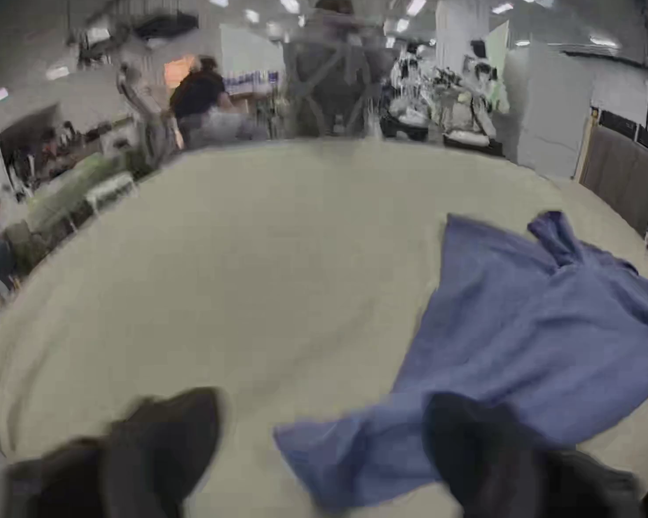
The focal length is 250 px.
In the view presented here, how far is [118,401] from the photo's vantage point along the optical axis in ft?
0.520

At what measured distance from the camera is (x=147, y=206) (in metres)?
0.554

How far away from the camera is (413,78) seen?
2.755m

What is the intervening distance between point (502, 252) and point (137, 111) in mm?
1698

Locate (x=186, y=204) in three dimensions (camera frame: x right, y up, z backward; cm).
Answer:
(-31.6, 13.1, -51.8)

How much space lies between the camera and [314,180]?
56.7 cm

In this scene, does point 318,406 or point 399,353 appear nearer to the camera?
point 318,406

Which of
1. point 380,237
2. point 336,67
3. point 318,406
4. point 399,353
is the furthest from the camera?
point 336,67

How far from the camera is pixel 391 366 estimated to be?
196 millimetres

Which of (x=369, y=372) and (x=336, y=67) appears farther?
(x=336, y=67)

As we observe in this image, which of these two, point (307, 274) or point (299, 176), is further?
point (299, 176)

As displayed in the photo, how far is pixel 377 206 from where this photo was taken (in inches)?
17.44

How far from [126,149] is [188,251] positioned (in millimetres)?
1776

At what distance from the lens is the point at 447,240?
336 mm

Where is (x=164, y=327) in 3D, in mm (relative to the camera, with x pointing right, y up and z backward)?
(-179, -73, -236)

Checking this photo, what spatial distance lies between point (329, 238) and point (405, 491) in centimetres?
31.2

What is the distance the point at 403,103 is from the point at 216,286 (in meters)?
3.861

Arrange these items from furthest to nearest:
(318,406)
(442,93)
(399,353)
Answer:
(442,93) > (399,353) > (318,406)

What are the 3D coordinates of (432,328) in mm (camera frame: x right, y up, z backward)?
(105, -66, -221)

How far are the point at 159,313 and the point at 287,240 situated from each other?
0.201 m

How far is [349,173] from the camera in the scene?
602mm

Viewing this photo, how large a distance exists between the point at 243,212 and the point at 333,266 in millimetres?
234

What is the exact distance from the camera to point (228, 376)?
0.631 feet
